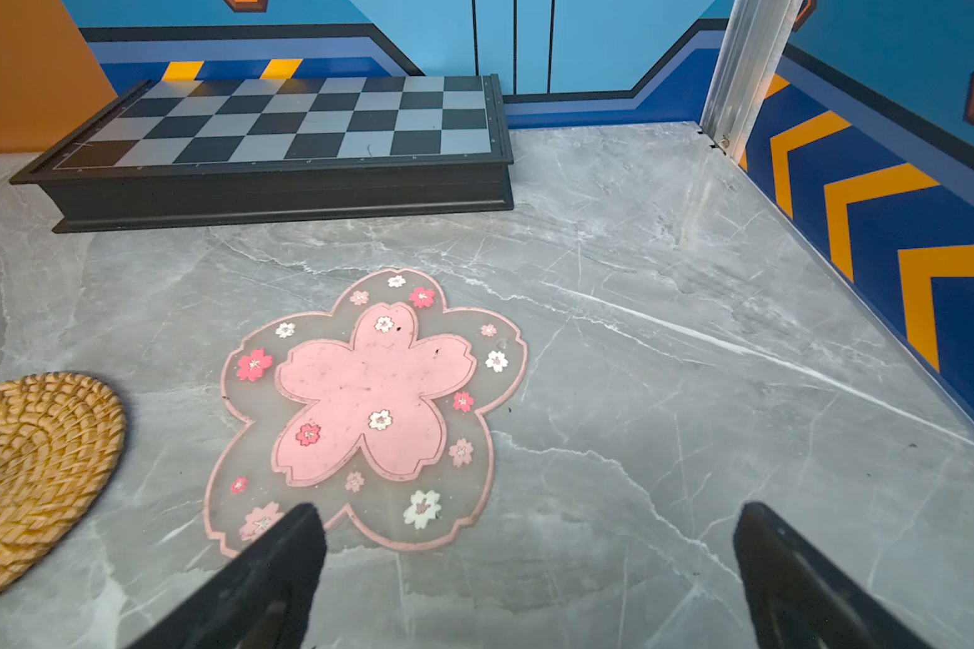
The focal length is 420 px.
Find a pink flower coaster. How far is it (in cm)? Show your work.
Location: (361, 390)
Endpoints: (361, 280), (368, 537)
Size in the image = √((368 − 361)² + (537 − 280)²) = 257 px
Actual size ≈ 13.7 cm
Distance = focal length × actual size ÷ size in the image = 420 × 13.7 ÷ 257 = 22.4 cm
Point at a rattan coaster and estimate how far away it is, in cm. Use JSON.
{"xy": [35, 434], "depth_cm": 18.7}
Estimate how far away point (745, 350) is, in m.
0.238
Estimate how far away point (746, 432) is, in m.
0.204
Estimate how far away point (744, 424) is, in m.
0.207
